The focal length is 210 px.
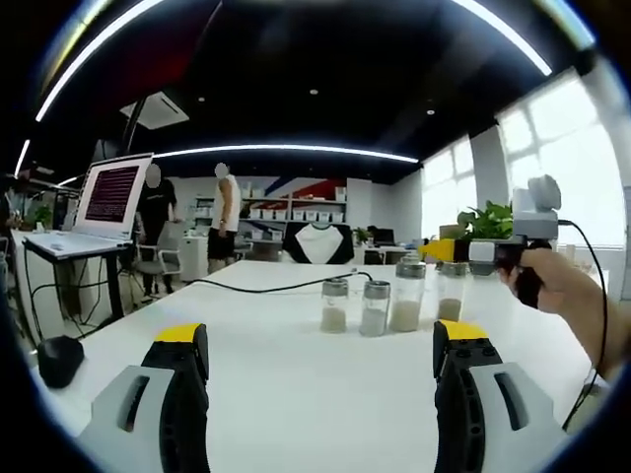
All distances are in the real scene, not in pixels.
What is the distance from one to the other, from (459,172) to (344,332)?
3.614 m

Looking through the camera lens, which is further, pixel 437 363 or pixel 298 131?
pixel 298 131

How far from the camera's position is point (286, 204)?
5.176m

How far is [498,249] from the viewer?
0.160 m

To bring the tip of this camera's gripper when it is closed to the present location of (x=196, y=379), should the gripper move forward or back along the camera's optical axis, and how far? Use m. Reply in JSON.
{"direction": "back", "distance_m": 0.069}

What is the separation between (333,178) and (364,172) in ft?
2.710

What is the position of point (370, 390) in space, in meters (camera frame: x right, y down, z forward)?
(0.051, 0.167, 0.171)

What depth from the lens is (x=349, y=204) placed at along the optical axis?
5.185m

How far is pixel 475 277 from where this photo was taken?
785mm

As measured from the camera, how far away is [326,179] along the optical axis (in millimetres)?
5227

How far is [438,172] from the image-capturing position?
3.509 m

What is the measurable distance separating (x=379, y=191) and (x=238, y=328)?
5344 millimetres

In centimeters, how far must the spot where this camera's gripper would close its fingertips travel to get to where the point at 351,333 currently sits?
23.7

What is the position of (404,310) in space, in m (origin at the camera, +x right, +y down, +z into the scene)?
(0.140, 0.131, 0.318)

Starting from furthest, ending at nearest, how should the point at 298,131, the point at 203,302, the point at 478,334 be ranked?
the point at 298,131, the point at 203,302, the point at 478,334

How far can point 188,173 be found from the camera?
16.107 ft

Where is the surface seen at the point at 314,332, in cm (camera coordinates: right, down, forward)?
(-1.5, 16.5, 32.2)

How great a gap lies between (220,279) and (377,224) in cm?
486.9

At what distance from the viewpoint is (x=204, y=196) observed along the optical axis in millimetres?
4966

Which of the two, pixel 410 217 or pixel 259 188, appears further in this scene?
pixel 259 188

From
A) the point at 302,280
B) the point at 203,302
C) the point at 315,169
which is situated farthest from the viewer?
the point at 315,169

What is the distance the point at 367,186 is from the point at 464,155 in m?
2.824

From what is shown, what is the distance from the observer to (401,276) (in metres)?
0.325

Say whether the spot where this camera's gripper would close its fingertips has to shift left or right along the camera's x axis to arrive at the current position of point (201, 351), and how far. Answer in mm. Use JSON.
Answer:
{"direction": "left", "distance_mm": 59}

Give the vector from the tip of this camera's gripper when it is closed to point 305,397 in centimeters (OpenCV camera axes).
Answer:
(-1.5, 11.3, 3.6)

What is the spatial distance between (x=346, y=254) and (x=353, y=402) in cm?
123.7

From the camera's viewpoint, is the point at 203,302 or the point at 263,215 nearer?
the point at 203,302
